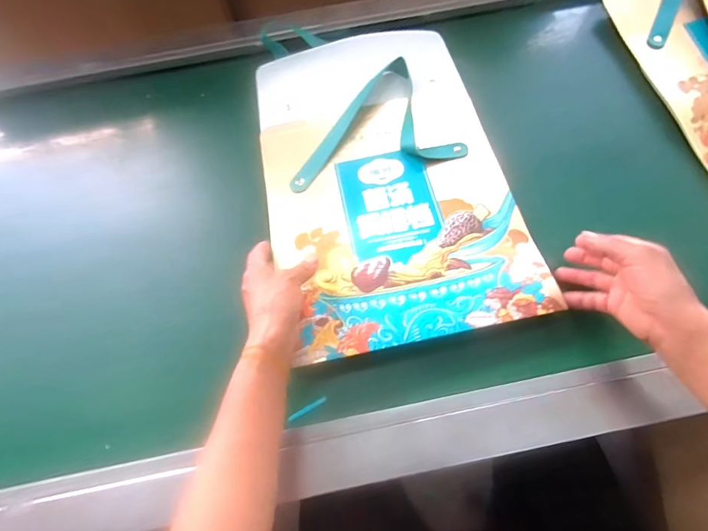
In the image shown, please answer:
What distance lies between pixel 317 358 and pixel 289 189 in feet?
0.758

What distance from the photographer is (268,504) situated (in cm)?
33.1

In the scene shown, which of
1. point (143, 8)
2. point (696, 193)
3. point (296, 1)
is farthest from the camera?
point (296, 1)

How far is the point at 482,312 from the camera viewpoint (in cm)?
42.5

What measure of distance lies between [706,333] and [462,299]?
7.98 inches

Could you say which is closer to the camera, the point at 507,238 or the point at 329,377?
the point at 507,238

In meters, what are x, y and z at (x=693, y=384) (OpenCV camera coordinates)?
(0.265, 0.093, 0.315)

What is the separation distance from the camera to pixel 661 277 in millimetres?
331

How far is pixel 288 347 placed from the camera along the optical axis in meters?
0.392

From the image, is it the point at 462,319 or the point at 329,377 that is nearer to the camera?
the point at 462,319

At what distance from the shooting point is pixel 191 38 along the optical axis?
1351mm

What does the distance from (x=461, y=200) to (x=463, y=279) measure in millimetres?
113

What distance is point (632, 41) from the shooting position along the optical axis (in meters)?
0.589

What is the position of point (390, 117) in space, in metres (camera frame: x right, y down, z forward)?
(0.051, -0.198, 0.572)

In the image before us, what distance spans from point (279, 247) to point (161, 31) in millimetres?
1173

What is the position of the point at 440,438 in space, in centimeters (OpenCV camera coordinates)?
(9.6, 19.2, 46.3)

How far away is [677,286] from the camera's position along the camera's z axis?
0.323m

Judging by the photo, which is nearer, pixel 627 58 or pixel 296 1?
pixel 627 58

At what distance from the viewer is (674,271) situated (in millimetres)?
331

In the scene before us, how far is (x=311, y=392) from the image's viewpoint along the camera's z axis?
2.009 feet

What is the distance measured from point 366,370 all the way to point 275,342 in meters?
0.287

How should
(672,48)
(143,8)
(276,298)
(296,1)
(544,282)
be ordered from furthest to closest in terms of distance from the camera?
(296,1) > (143,8) > (672,48) > (544,282) > (276,298)

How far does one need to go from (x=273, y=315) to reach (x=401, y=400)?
1.084 ft
